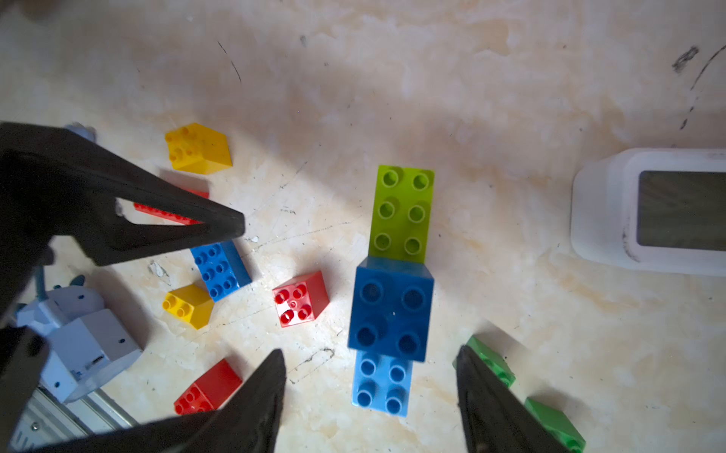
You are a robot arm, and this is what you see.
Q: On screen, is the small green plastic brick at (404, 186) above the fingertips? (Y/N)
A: Y.
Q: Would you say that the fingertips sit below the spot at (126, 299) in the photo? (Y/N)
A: Y.
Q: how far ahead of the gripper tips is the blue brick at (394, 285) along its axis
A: Around 1.9 cm.
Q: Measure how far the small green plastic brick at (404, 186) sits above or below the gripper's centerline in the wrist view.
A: 4.2 cm up.
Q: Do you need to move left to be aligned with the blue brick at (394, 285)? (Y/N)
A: N.
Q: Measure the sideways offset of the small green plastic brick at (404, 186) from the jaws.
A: 2.0 cm right.
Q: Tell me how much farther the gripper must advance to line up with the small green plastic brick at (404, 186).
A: Around 7.0 cm.
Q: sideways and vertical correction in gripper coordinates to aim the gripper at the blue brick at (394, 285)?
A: 1.1 cm right / 2.1 cm up.
